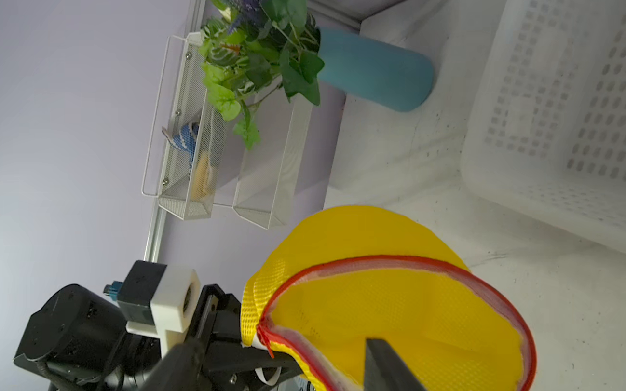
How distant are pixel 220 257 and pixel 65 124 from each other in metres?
0.428

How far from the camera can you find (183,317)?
8.61 inches

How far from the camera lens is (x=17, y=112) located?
0.545 meters

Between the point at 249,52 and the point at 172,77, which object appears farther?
the point at 172,77

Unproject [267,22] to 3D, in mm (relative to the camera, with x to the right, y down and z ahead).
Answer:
(-61, -212, 410)

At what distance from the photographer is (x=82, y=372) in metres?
0.252

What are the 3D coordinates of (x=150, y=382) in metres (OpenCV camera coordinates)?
(-0.039, 0.041, 0.075)

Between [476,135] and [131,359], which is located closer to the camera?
[131,359]

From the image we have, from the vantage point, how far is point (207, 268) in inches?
30.66

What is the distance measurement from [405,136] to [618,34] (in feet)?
0.979

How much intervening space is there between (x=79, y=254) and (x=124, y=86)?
1.145ft

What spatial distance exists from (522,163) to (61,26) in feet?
2.527

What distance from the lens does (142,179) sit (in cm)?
66.7

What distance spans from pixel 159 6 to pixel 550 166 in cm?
69.6

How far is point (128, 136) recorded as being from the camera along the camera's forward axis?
0.637 meters

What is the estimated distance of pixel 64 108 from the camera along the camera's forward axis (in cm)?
57.6

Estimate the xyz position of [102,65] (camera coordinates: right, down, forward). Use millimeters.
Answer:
(-422, -241, 588)

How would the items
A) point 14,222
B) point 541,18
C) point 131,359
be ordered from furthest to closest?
point 14,222
point 541,18
point 131,359

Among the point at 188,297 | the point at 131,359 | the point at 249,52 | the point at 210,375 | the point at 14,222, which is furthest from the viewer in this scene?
the point at 14,222

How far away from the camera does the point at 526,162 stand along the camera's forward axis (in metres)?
0.390

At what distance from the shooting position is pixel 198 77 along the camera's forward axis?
658mm

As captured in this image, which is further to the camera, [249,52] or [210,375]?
[249,52]

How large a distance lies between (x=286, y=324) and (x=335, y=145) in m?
0.661
